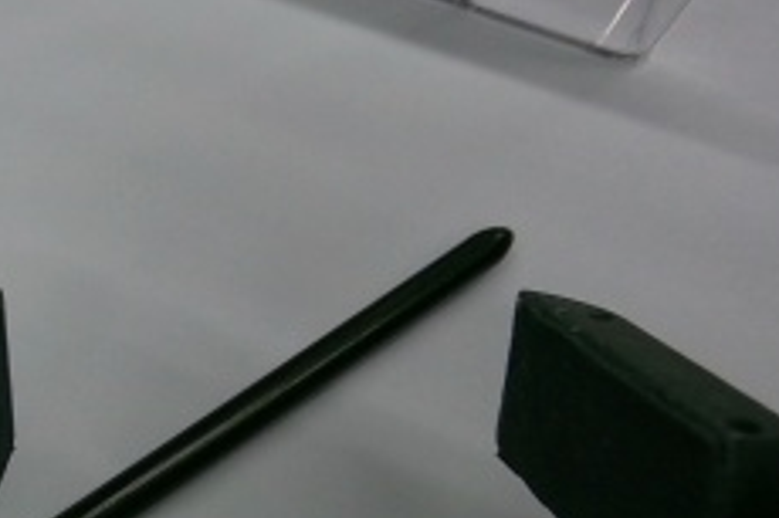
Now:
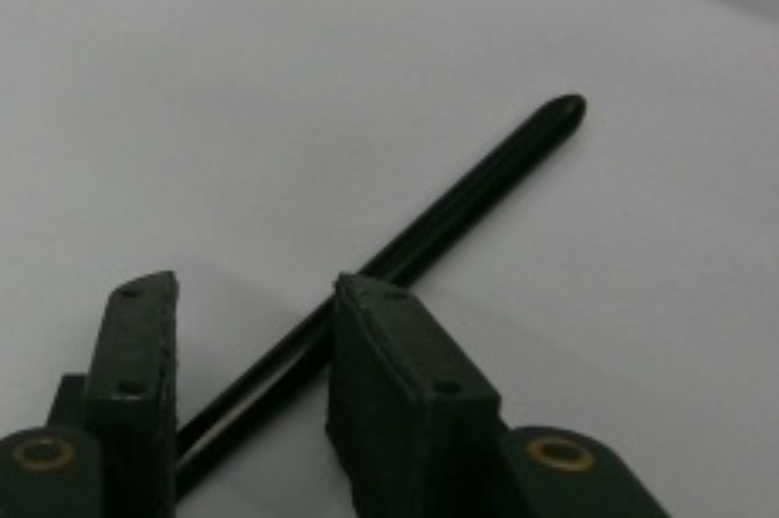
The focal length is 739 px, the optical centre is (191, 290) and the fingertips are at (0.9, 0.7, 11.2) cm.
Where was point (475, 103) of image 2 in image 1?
[408, 216]
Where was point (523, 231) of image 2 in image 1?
[447, 340]
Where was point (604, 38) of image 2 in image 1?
[520, 150]
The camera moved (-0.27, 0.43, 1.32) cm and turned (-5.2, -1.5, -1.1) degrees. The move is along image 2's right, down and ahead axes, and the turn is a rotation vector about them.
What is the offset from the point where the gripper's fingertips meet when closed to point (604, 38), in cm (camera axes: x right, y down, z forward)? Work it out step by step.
Same point in image 1: (520, 150)
Lens distortion: small
Without the rotation = (520, 150) rotated by (5.2, 1.5, 1.1) degrees = (554, 84)
Disparity in x = 554 - 604 = -50 px
Pixels from centre = 554 - 191 = 363 px
Depth = (focal length · move right - pixels from centre · move ahead) / disparity = (739 · (-0.27) - 363 · 1.32) / (-50) = (-199.53 - 479.16) / (-50) = -678.69 / (-50) = 13.6 cm
Right of the camera = (x - centre x) · depth / focal length = (604 - 191) · 13.6 / 739 = 7.6 cm
Down from the camera = (y - centre y) · depth / focal length = (38 - 290) · 13.6 / 739 = -4.6 cm
Offset = (right, down, depth) - fingertips = (7.6, -4.6, 13.6) - (0.9, 0.7, 11.2) = (6.7, -5.3, 2.4) cm
Between the fingers? no
